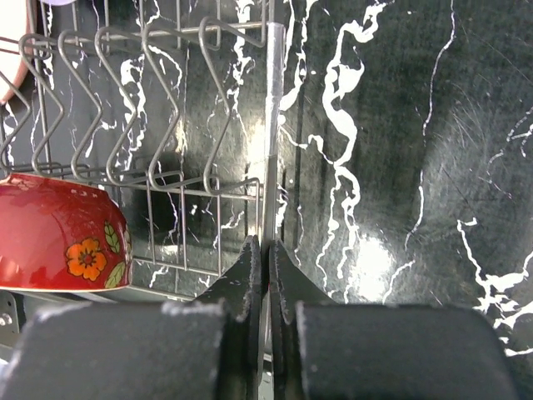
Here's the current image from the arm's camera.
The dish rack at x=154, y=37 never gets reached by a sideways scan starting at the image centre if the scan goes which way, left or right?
right
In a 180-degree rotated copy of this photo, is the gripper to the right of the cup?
no
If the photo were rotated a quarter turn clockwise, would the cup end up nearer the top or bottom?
top
